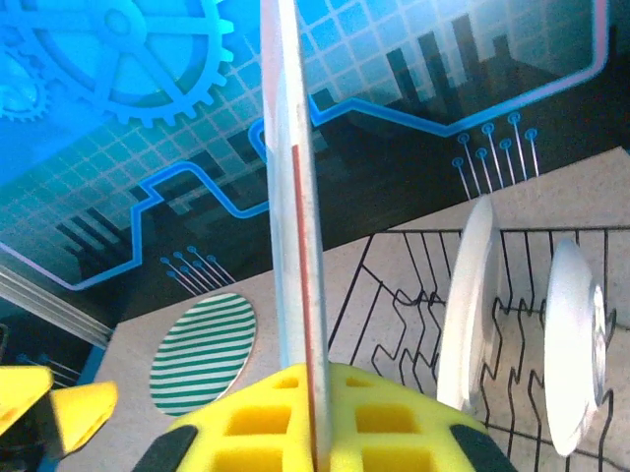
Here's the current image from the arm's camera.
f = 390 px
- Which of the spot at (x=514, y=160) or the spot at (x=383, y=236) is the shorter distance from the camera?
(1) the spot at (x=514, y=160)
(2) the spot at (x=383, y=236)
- 1
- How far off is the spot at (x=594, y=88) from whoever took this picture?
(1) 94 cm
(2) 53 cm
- 2
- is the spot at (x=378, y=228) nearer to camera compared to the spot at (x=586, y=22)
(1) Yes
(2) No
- 2
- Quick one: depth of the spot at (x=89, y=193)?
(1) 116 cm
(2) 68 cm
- 2
